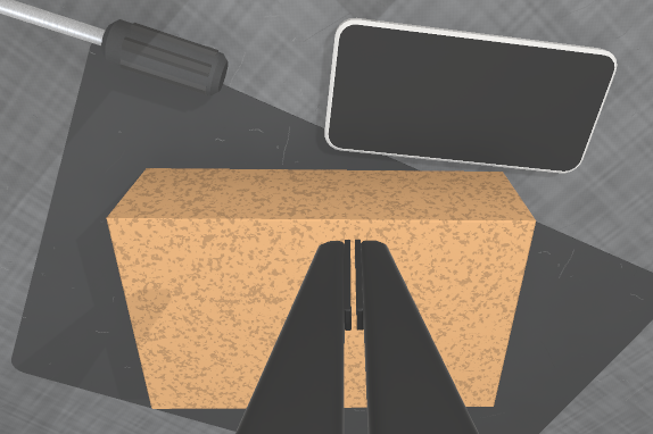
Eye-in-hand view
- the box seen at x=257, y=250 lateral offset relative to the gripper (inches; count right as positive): -1.7
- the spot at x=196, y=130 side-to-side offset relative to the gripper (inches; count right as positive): -3.2
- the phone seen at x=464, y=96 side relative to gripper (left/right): right
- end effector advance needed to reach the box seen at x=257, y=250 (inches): 3.7
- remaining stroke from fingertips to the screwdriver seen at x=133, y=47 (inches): 5.0
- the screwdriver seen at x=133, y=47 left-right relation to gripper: left
